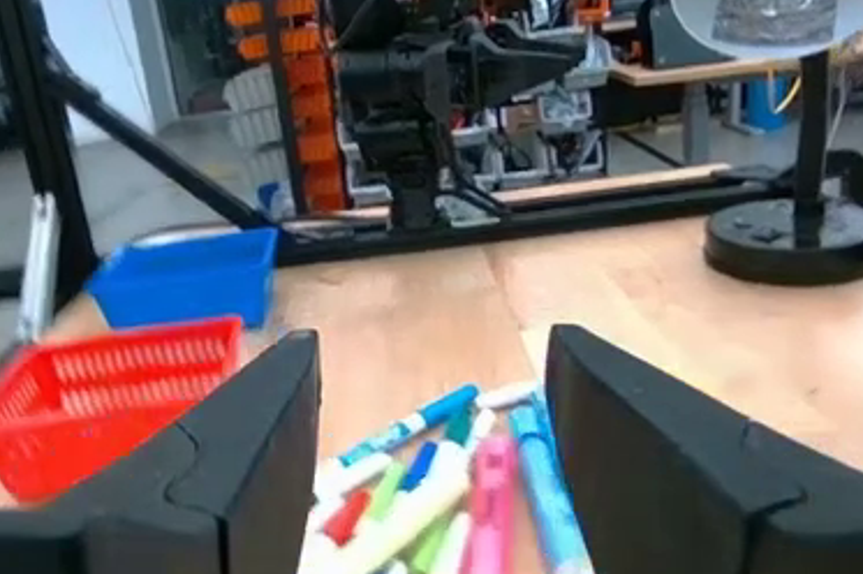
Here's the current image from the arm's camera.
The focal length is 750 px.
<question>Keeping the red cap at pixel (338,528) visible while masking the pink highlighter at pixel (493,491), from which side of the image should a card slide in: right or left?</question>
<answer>right</answer>
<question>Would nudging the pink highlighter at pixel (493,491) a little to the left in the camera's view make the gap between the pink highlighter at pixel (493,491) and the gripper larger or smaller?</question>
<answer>smaller</answer>
